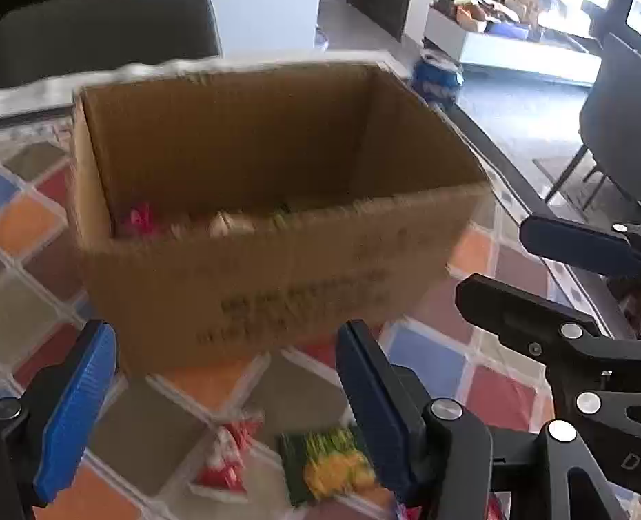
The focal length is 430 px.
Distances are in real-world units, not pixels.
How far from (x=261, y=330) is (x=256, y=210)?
0.485ft

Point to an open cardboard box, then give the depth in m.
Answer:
(300, 299), 0.248 m

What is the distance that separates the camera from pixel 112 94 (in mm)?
239

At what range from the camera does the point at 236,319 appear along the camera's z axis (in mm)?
239

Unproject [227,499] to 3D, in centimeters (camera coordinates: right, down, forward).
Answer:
(-4.8, 14.7, 22.4)

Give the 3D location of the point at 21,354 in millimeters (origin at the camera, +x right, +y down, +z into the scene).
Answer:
(-219, 79, 257)

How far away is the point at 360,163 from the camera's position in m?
0.373

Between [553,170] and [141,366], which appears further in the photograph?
[553,170]

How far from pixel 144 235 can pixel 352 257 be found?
0.159 metres

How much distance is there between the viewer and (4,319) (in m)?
0.269

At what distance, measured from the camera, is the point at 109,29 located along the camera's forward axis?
0.520 meters

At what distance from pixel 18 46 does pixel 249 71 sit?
1.586ft

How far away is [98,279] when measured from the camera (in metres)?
0.170

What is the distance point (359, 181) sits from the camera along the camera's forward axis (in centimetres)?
38.3

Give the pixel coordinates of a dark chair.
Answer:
[632,135]

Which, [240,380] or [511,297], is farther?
[240,380]

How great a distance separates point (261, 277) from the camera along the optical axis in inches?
8.37

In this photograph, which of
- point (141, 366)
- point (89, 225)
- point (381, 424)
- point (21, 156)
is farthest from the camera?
point (21, 156)

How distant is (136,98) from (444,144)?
8.29 inches
